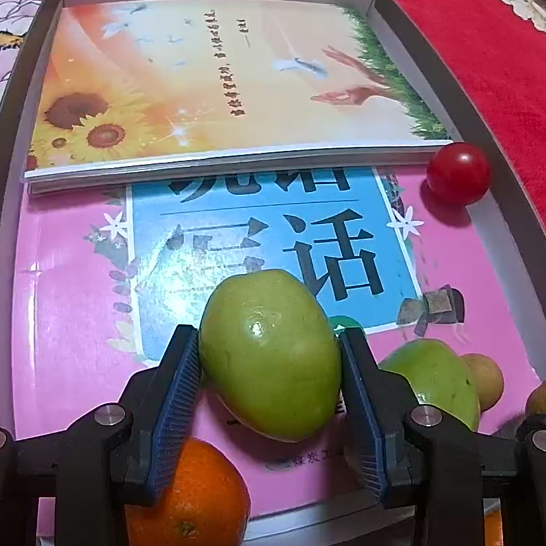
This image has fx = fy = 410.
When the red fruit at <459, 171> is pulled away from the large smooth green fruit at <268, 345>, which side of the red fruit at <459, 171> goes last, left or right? left
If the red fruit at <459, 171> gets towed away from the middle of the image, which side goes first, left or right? right
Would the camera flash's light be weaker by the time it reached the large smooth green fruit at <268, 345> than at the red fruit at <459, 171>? no
